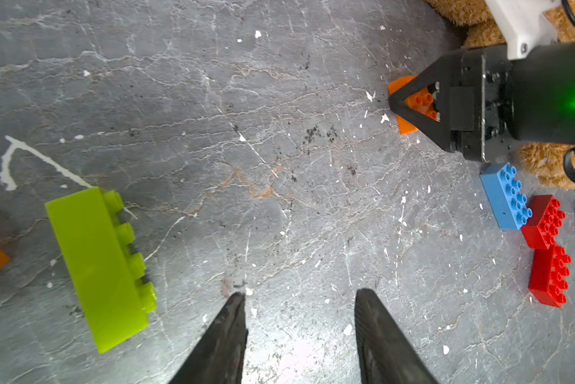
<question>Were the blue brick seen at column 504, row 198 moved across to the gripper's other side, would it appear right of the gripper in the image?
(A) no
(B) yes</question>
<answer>A</answer>
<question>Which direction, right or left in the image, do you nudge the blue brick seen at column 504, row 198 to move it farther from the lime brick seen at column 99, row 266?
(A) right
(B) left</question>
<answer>A</answer>
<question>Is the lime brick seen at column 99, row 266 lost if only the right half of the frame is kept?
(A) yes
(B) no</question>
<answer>A</answer>
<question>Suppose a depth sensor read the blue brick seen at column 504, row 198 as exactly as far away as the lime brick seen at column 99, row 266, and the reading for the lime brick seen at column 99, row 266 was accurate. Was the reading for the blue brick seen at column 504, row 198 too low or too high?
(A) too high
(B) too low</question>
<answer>B</answer>
